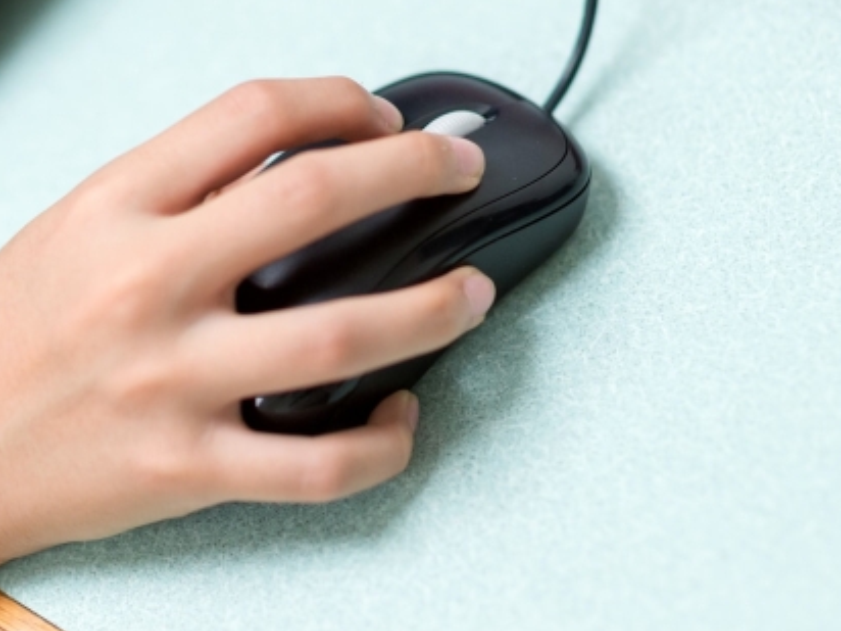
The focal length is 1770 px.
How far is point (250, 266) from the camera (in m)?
0.358
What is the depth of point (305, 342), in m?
0.350
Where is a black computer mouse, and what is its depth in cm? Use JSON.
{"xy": [431, 237], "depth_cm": 37.3}
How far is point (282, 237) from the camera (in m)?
0.356
